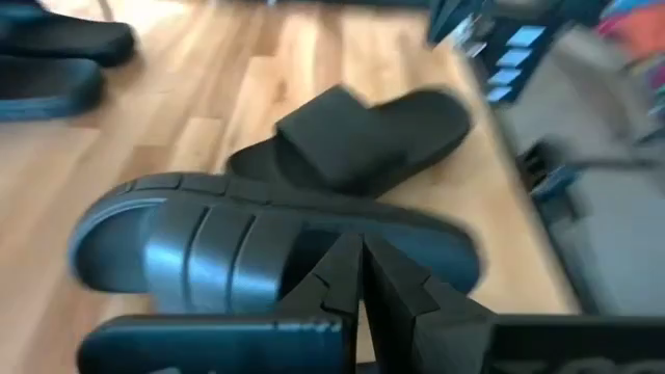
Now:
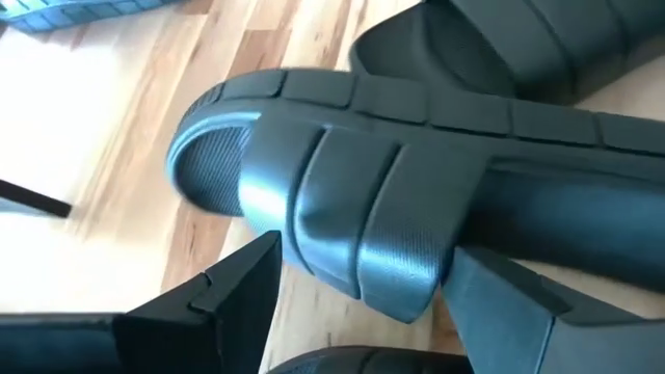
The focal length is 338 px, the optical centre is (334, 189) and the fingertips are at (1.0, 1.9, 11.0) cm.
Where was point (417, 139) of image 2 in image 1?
[264, 212]
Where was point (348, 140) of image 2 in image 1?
[224, 209]
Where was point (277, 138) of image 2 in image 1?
[178, 213]
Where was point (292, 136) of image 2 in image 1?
[188, 211]
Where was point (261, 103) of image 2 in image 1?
[166, 192]
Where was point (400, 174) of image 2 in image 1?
[255, 227]
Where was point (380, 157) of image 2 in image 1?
[244, 219]
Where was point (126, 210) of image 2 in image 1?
out of view
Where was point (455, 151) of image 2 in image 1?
[286, 215]
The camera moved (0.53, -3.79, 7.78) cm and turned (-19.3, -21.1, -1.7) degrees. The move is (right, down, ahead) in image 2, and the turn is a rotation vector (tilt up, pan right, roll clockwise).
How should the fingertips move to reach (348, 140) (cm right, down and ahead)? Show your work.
Same point in image 1: (224, 209)
Lens distortion: small
With the camera's turn undone = (224, 209) rotated by (19.3, 21.1, 1.7) degrees = (353, 92)
Disparity in y = 92 - 140 = -48 px
Pixels from centre = 92 - 189 = -97 px
Depth = (focal length * move down - pixels from centre * move ahead) / disparity = (338 * (-3.79) - (-97) * 7.78) / (-48) = (-1281.02 - (-754.66)) / (-48) = -526.36 / (-48) = 11.0 cm
Right of the camera = (x - centre x) * depth / focal length = (348 - 334) * 11.0 / 338 = 0.5 cm
Down from the camera = (y - centre y) * depth / focal length = (140 - 189) * 11.0 / 338 = -1.6 cm
From the fingertips = (right, down, depth) - fingertips = (0.5, -1.6, 11.0) - (1.0, 1.9, 11.0) = (-0.5, -3.5, 0.0) cm
Between the fingers? no
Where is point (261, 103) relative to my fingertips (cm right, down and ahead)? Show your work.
Same point in image 1: (166, 192)
Lens distortion: small
With the camera's turn undone = (166, 192) rotated by (19.3, 21.1, 1.7) degrees = (300, 76)
Disparity in x = 300 - 261 = 39 px
Pixels from centre = 300 - 334 = -34 px
Depth = (focal length * move right - pixels from centre * move ahead) / disparity = (338 * 0.53 - (-34) * 7.78) / 39 = (179.14 - (-264.52)) / 39 = 443.66 / 39 = 11.4 cm
Right of the camera = (x - centre x) * depth / focal length = (261 - 334) * 11.4 / 338 = -2.5 cm
Down from the camera = (y - centre y) * depth / focal length = (103 - 189) * 11.4 / 338 = -2.9 cm
From the fingertips = (right, down, depth) - fingertips = (-2.5, -2.9, 11.4) - (1.0, 1.9, 11.0) = (-3.5, -4.8, 0.4) cm
Between the fingers? no
